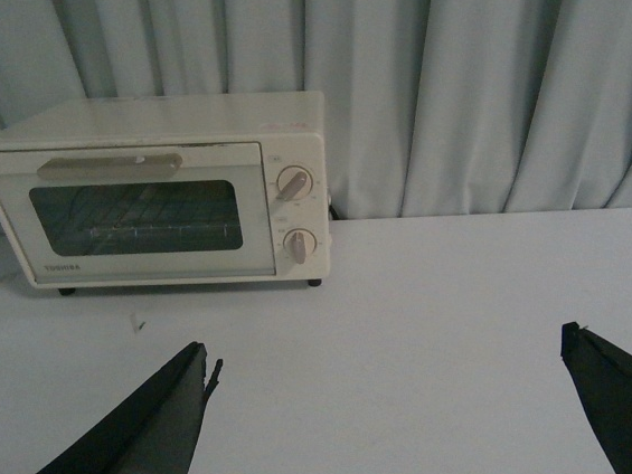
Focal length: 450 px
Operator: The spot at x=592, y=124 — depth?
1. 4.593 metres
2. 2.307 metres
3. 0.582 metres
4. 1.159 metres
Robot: 3
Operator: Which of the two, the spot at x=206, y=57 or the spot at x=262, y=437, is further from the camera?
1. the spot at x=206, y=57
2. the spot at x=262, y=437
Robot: 1
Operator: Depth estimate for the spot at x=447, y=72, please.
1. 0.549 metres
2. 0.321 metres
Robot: 1
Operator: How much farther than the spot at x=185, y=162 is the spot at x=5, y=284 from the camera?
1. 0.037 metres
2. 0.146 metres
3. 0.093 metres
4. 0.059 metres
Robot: 2
